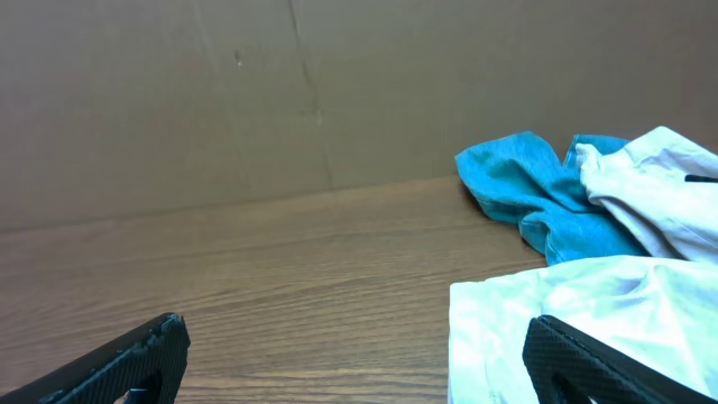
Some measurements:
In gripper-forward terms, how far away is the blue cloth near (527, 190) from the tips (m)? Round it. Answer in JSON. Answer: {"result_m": 0.33}
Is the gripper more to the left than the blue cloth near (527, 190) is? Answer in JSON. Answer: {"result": true}
